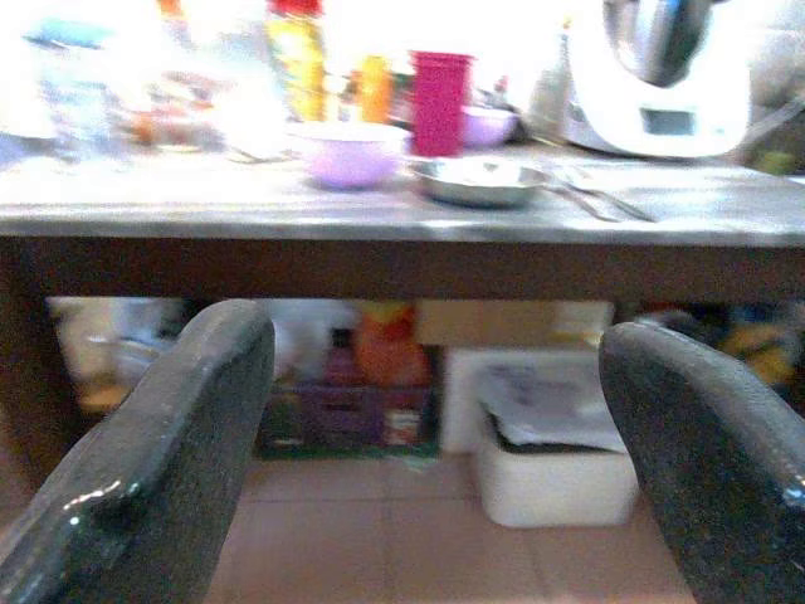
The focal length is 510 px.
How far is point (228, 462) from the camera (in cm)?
7.8
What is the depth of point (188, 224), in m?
0.500
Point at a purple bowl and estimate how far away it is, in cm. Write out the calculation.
Pixel: (487, 126)
Endpoints: (489, 108), (489, 146)
Size in the image = 146 - 108 = 38 px
Actual size ≈ 6.7 cm
Distance from the camera = focal length · actual size / size in the image = 510 · 6.7 / 38 = 89.9 cm
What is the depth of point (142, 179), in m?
0.645
